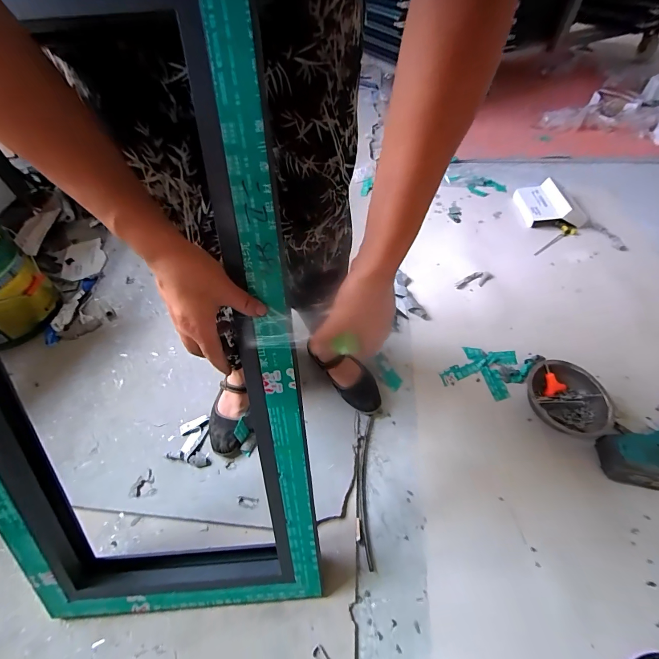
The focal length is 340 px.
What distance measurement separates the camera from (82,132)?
27.2cm

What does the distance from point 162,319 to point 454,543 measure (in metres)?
0.959

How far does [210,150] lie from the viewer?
0.330 m

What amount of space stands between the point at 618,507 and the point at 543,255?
0.761m

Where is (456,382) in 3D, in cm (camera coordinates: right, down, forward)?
(32.2, 13.4, 84.9)

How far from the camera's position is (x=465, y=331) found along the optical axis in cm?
94.2

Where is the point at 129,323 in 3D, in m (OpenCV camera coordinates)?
(-0.620, -0.019, 1.038)

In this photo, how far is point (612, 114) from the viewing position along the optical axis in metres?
1.655

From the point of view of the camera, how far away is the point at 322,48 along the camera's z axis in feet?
1.255

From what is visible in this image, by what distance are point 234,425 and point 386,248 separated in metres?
0.608

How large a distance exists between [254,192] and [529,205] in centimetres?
127.0

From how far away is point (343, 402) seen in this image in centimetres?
82.0

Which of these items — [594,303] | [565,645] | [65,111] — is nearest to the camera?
[65,111]

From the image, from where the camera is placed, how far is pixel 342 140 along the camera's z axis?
1.516ft

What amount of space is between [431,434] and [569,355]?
1.442ft

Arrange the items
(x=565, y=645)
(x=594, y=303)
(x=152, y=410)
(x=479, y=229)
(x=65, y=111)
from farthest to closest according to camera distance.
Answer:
(x=479, y=229) → (x=594, y=303) → (x=152, y=410) → (x=565, y=645) → (x=65, y=111)

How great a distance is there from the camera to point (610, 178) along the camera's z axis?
143.8 cm

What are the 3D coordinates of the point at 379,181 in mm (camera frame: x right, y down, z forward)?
(45, -133, 300)

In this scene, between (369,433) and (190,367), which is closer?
(369,433)

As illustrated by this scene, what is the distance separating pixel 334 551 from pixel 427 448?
0.950ft

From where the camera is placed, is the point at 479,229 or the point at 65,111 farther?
the point at 479,229

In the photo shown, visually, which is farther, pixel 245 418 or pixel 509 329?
pixel 509 329

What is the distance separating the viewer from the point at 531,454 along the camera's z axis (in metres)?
0.737
